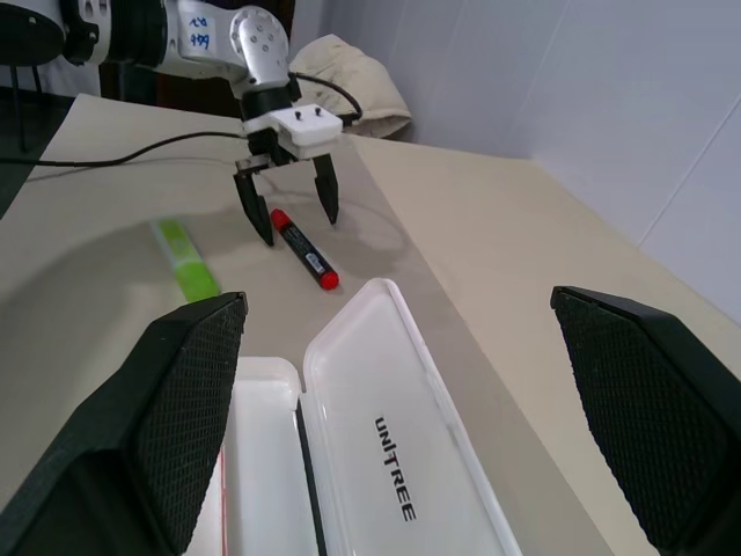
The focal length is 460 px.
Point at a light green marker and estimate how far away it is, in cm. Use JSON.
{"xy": [193, 277], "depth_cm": 37.4}
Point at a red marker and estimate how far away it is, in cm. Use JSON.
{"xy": [328, 278], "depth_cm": 40.8}
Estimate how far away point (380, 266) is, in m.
0.48
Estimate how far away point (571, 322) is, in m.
0.09
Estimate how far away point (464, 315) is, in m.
0.45
